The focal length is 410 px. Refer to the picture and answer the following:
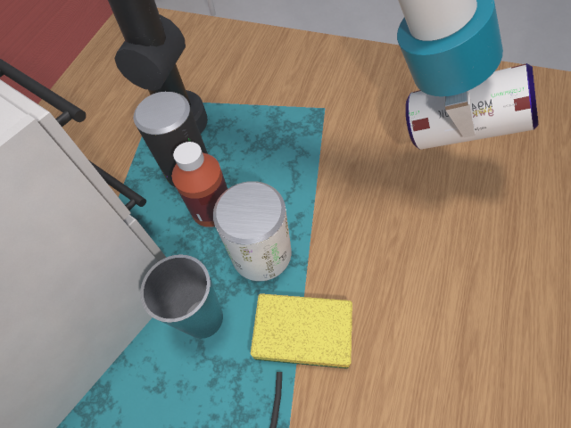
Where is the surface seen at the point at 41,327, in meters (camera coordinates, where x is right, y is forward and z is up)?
(-0.199, 0.333, -0.093)

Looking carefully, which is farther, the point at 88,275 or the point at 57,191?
the point at 88,275

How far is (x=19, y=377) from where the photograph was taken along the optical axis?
0.341 meters

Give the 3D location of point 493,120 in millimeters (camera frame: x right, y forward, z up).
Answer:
(208, 408, 93)

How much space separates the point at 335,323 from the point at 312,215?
0.149m

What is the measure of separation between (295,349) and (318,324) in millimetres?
36

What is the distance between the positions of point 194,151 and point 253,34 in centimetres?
37.1

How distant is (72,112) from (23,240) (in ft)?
0.394

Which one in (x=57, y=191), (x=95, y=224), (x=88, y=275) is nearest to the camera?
(x=57, y=191)

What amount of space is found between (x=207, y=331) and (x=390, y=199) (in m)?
0.280

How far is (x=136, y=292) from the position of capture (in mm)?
424

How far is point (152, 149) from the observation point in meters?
0.491

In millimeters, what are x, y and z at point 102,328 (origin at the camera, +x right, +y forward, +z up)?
(-181, 404, -113)

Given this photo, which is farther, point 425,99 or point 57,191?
point 425,99

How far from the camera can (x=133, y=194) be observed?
1.532 feet

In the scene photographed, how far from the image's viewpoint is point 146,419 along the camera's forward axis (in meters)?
0.423

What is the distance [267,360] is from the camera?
439mm

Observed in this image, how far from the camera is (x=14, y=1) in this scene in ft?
4.437

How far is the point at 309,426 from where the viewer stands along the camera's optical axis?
0.410m

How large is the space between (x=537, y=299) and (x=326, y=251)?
0.241 metres

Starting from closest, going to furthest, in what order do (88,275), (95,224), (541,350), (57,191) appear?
(57,191)
(95,224)
(88,275)
(541,350)

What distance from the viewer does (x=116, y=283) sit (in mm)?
387
